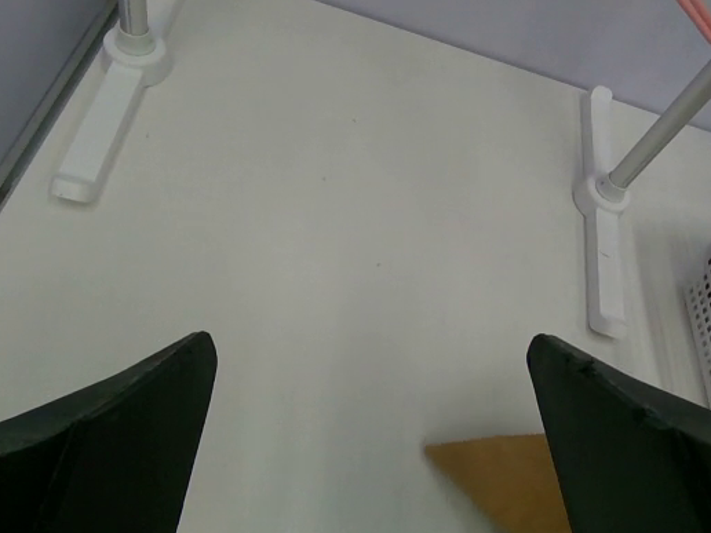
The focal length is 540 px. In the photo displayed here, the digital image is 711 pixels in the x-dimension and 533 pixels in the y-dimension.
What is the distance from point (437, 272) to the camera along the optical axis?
1.679ft

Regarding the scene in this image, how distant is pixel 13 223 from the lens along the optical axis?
0.440 m

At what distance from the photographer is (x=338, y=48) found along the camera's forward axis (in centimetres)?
64.1

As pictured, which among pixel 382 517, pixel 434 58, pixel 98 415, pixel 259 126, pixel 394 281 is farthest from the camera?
pixel 434 58

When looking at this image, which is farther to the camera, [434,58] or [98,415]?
[434,58]

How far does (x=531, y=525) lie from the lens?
383mm

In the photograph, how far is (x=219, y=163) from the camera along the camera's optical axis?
0.517 meters

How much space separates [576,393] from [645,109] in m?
0.759

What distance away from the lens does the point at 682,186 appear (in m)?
0.670

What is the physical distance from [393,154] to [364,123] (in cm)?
5.0

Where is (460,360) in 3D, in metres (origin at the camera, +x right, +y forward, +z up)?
(0.093, 0.470, -0.083)

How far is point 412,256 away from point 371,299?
2.57 inches

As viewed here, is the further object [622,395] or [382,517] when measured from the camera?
[382,517]

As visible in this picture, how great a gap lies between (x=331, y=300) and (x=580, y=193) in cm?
32.6

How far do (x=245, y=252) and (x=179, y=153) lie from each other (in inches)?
4.77

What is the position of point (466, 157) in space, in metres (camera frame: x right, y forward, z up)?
(0.124, 0.599, 0.122)

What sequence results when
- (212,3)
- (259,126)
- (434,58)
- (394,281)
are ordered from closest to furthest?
(394,281), (259,126), (212,3), (434,58)

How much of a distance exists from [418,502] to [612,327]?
9.94 inches

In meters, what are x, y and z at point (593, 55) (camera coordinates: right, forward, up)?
(0.308, 0.683, 0.273)

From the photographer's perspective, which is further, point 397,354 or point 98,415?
point 397,354

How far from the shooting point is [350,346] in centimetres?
45.2

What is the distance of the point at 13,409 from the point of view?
373 mm

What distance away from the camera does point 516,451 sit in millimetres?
410
